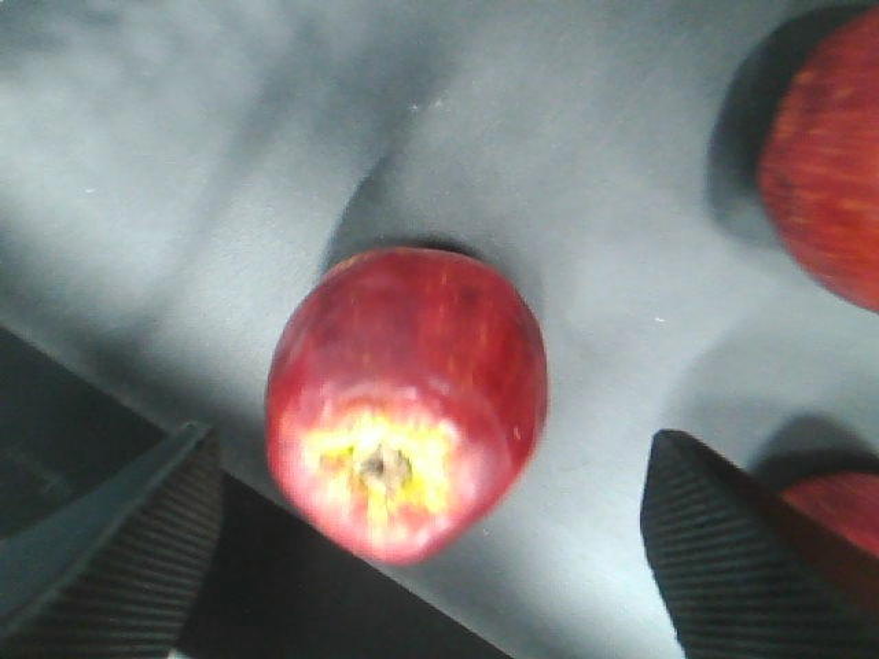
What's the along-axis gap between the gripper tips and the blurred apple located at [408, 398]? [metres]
Something like 0.035 metres.
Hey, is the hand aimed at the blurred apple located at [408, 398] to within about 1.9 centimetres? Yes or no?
Yes.
